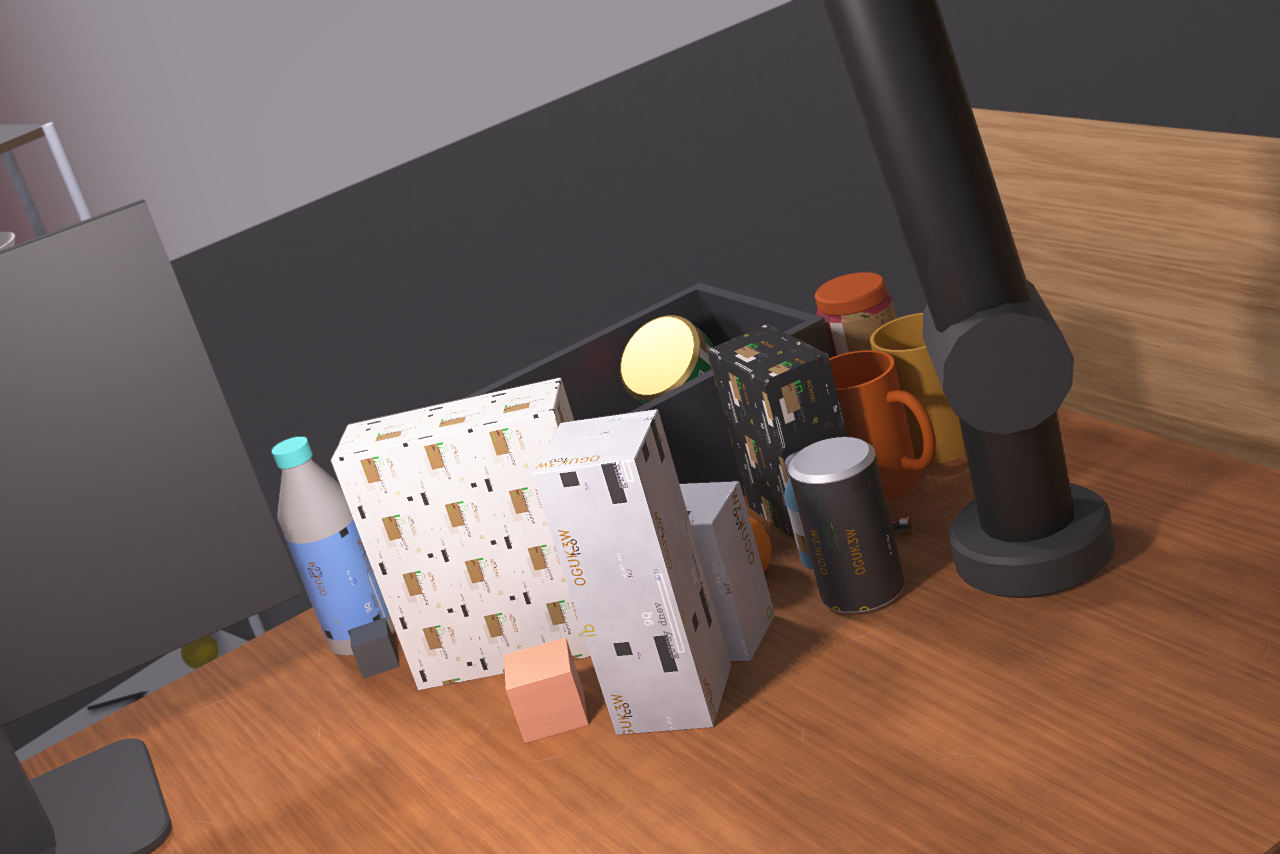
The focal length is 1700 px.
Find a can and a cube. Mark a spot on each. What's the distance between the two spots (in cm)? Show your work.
Can: at (847, 525), depth ≈ 125.2 cm
Cube: at (545, 690), depth ≈ 123.4 cm
Gap across the image ≈ 25.2 cm
Depth gap = 125.2 − 123.4 = 1.8 cm
Straight-line distance = √(gap across the image² + depth gap²) = √(25.2² + 1.8²) = 25.3 cm
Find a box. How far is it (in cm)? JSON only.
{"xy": [774, 410], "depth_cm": 134.7}
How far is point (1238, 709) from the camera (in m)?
1.075
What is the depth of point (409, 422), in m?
1.295
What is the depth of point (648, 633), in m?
1.180
